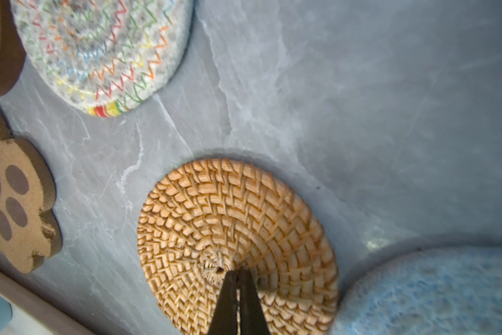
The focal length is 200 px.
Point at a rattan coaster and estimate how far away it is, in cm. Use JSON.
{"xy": [223, 218], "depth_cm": 9.4}
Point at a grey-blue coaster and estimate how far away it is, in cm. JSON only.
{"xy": [444, 298], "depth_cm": 7.1}
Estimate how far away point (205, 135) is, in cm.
9.4
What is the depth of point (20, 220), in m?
0.145
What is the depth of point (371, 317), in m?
0.081
